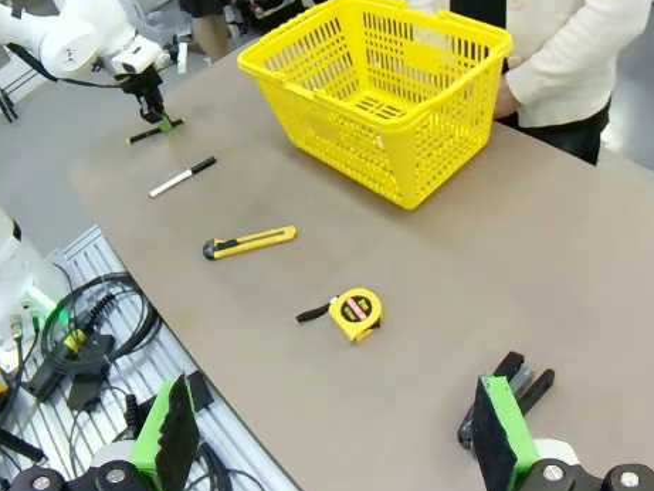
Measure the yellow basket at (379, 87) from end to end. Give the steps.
True span ~ 39.3 cm
Endpoints: (244, 51), (488, 130)
Span in pixels = sqrt((488 - 244)**2 + (130 - 51)**2) = 256 px
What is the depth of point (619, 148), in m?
1.919
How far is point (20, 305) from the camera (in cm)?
87.5
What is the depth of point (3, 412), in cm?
77.8
